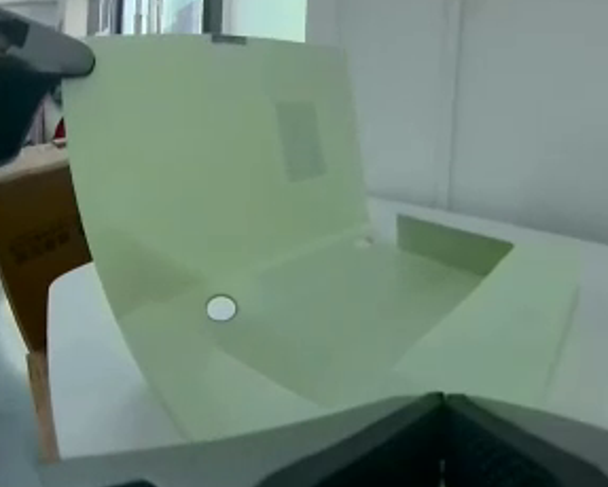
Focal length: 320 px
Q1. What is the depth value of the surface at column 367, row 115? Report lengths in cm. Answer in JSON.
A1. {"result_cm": 68.3}

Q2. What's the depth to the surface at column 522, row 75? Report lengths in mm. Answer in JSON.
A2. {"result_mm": 419}

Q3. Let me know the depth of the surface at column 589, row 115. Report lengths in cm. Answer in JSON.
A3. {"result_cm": 35.2}

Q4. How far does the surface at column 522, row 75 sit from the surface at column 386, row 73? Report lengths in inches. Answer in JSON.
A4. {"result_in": 11.2}

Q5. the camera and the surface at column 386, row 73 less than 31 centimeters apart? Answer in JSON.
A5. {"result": false}

